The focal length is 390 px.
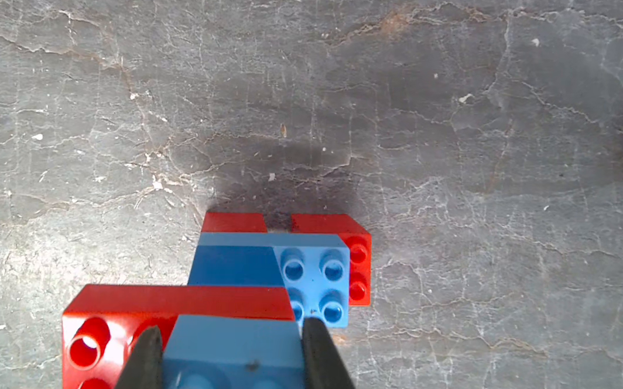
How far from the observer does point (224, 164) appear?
217 mm

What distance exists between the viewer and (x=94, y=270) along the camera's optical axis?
211 millimetres

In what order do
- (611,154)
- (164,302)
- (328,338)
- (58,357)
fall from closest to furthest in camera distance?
(328,338), (164,302), (58,357), (611,154)

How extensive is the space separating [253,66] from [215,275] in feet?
0.38

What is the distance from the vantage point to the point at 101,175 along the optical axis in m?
0.20

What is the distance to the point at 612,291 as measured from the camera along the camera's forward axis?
276mm

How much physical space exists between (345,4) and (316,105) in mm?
54

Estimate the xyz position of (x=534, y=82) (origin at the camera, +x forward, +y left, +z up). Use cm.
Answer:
(24.7, -12.1, 6.1)

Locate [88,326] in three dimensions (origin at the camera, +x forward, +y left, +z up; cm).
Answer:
(10.7, 6.4, -3.5)

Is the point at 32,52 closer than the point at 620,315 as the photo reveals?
Yes

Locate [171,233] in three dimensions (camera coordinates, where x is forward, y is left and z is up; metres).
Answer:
(0.217, 0.081, -0.020)

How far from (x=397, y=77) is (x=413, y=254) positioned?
0.308ft

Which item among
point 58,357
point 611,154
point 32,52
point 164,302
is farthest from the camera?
point 611,154

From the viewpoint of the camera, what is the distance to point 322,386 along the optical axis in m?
0.08

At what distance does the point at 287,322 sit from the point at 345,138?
140mm

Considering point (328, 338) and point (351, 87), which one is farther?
point (351, 87)

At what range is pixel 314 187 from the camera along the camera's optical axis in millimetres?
230

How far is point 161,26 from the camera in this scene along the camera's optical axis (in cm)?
19.8

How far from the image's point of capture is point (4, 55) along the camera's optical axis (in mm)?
182

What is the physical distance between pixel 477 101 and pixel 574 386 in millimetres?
163

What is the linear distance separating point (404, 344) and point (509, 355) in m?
0.06

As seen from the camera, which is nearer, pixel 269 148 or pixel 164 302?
pixel 164 302

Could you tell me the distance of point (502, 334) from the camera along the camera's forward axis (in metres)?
0.27
